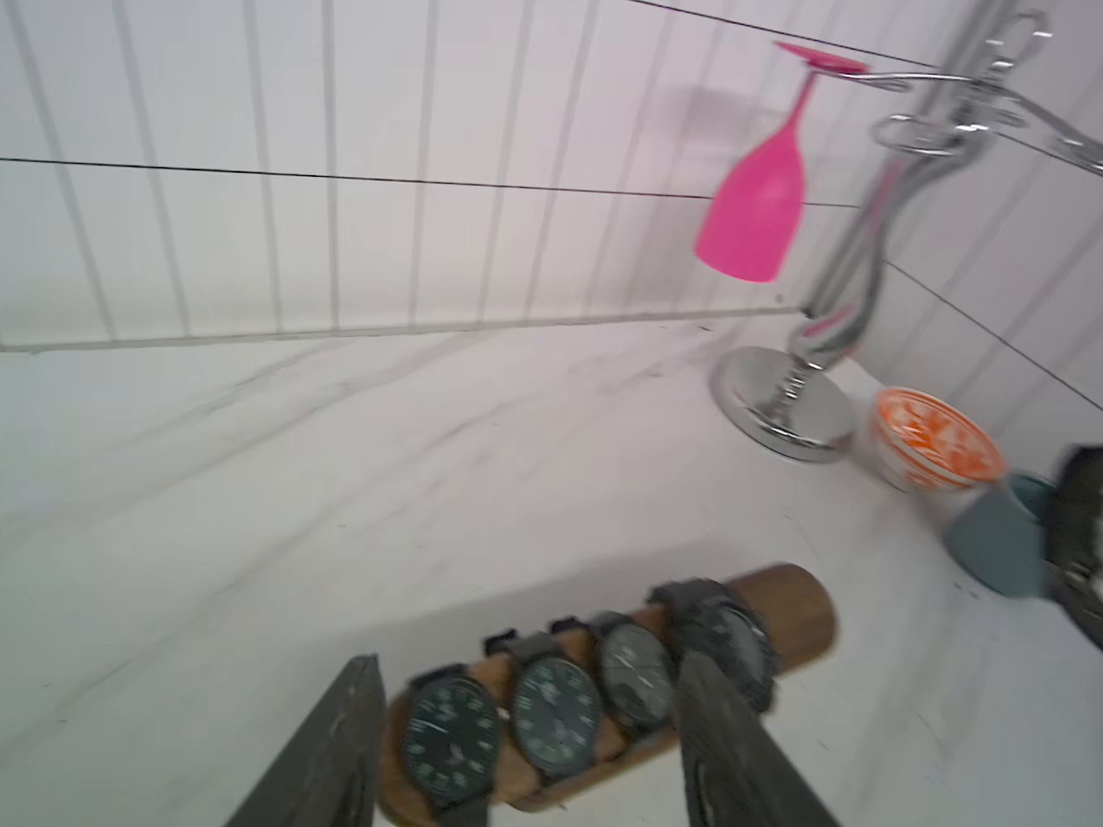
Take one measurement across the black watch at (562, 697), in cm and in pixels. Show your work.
True size ≈ 3.8 cm
Endpoints: (510, 714), (595, 687)
Size in the image = √((595 − 510)² + (714 − 687)²) = 89 px
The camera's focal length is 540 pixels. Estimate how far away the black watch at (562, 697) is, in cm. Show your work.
Depth = focal length × true size / size in the image = 540 × 3.8 / 89 = 23.1 cm
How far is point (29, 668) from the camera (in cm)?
26.6
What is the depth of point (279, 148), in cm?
42.4
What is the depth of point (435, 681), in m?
0.215
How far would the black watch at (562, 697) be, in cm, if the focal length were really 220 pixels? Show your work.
Depth = focal length × true size / size in the image = 220 × 3.8 / 89 = 9.4 cm
